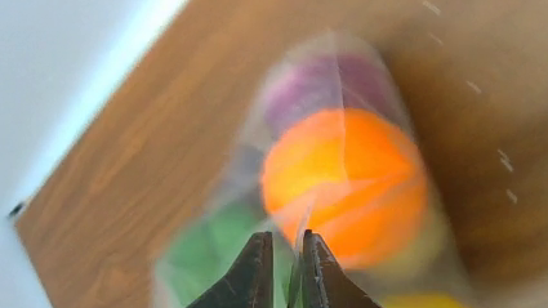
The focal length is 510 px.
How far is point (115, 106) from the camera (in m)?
0.53
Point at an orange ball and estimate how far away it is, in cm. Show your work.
Location: (342, 175)
Edges: (270, 151), (421, 217)
Size in the image = sqrt((421 - 270)^2 + (217 - 151)^2) = 165 px
Physical size: about 7.7 cm
Depth = focal length * physical size / size in the image = 510 * 7.7 / 165 = 23.8 cm
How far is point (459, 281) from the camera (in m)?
0.33
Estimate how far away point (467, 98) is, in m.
0.31
